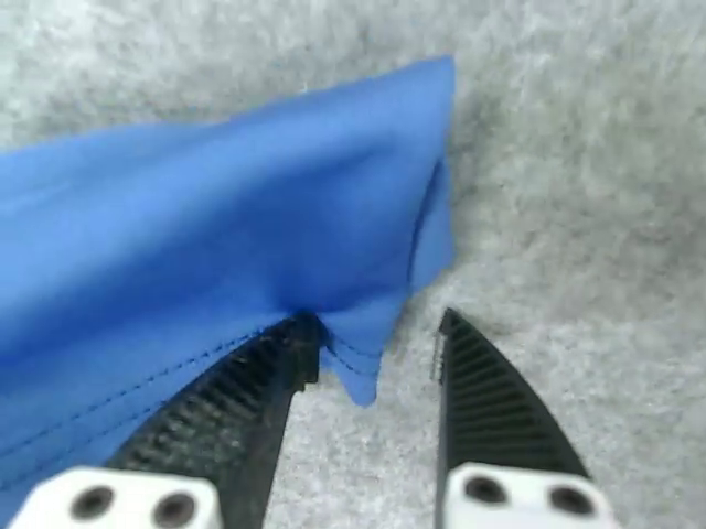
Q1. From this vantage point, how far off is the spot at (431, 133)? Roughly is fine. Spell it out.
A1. Nine centimetres

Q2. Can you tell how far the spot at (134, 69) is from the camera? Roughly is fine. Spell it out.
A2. Nine centimetres

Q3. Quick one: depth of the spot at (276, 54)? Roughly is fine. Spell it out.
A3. Nine centimetres

